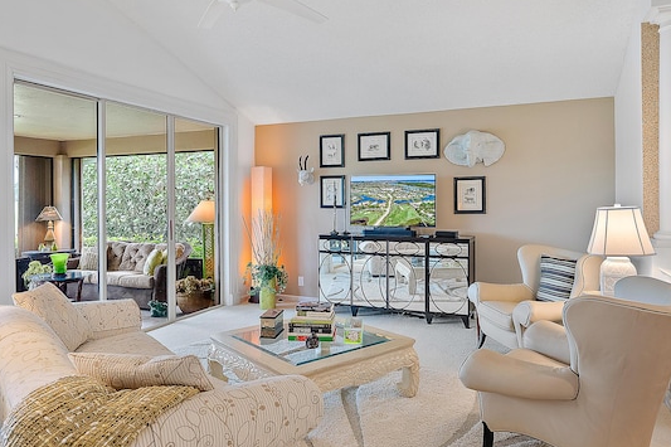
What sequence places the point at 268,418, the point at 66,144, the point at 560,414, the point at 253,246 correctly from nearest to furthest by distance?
the point at 268,418 → the point at 560,414 → the point at 66,144 → the point at 253,246

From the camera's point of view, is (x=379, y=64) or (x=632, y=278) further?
(x=379, y=64)

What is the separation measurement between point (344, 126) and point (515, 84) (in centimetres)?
197

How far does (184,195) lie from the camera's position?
16.8 ft

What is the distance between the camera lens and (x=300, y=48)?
445 centimetres

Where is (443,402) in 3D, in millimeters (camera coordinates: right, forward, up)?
(660, 2935, -1089)

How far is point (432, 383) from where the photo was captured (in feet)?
10.6

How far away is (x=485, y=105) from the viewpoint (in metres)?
5.04

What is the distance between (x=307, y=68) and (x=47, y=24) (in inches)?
89.2

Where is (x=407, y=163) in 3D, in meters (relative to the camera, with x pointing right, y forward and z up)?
(0.82, 5.42, 0.69)

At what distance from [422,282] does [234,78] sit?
2.92 m

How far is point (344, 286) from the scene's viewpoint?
5.27m

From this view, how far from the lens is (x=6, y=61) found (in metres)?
3.30

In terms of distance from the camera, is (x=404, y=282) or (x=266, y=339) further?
(x=404, y=282)

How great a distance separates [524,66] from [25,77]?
13.6 ft

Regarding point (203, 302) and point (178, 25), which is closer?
point (178, 25)

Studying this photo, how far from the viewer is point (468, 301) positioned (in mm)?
4703

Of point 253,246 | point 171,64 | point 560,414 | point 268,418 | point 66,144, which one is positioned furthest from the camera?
point 253,246

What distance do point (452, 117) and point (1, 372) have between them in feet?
15.3

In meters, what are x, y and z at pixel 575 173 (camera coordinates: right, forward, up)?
(2.39, 4.77, 0.50)

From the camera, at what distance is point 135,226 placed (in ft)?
15.1

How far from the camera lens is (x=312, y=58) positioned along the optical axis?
4.60m

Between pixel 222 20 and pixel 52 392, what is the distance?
366 centimetres
